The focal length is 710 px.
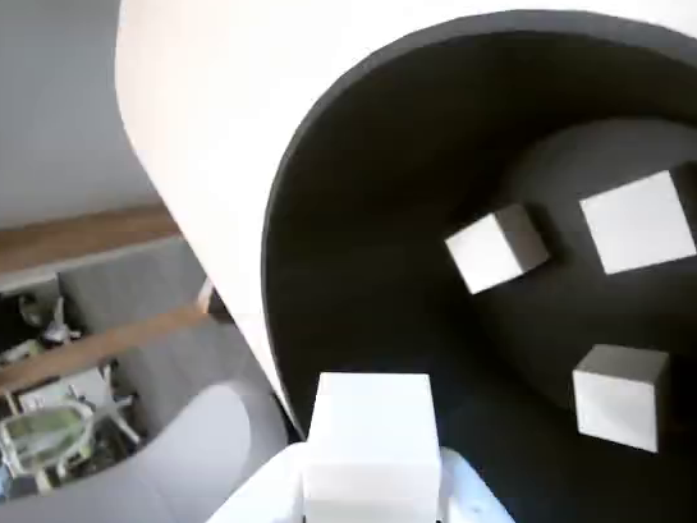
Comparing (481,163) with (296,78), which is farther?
(296,78)

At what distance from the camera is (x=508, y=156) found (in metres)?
0.202

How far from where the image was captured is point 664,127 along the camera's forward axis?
171 mm

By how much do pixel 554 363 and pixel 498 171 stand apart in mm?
68

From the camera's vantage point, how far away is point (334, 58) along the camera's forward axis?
27.5 cm

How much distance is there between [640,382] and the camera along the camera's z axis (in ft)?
0.593

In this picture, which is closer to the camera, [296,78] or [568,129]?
[568,129]

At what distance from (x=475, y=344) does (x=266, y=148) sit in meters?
0.150

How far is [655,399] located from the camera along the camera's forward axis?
0.179m

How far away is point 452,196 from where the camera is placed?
0.210 metres

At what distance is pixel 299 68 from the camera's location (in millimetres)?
295

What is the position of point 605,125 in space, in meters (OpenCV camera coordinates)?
(0.072, -0.039, 0.185)

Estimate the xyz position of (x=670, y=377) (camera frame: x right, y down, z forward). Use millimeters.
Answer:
(95, 35, 187)

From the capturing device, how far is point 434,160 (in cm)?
18.2

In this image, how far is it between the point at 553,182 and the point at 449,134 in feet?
0.174

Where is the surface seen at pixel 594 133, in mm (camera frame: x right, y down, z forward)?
(70, -37, 189)

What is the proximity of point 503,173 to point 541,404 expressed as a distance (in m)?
0.081

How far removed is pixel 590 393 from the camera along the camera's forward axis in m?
0.197

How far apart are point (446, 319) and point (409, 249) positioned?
30mm

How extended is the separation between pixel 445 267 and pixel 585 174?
0.188ft

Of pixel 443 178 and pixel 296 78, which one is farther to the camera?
pixel 296 78
